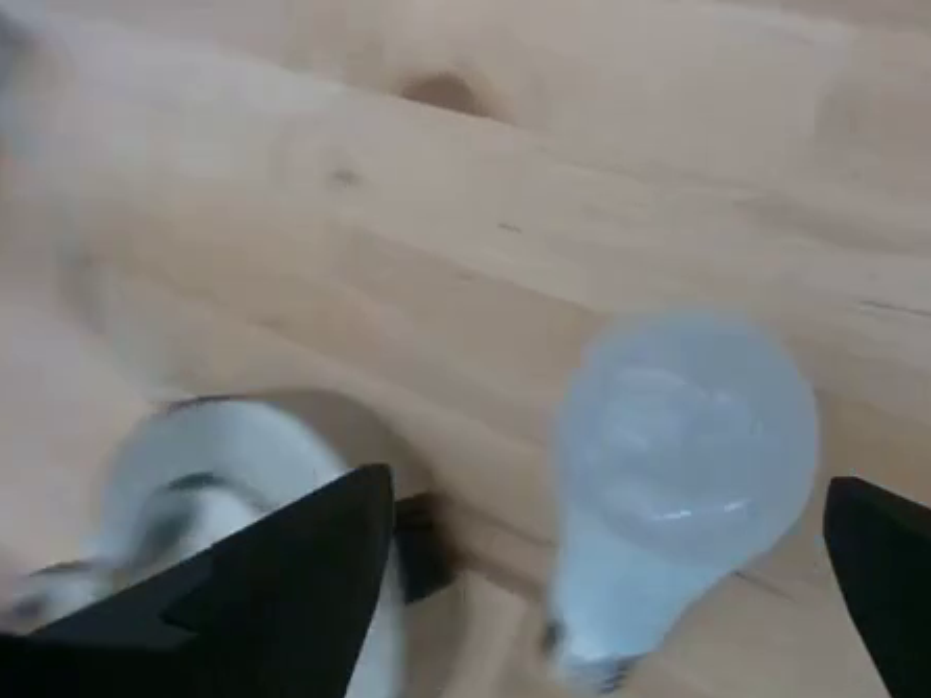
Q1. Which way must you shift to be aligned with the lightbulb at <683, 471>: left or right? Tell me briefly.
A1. That's right.

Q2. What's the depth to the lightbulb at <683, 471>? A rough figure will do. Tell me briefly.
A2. 14 cm or so.

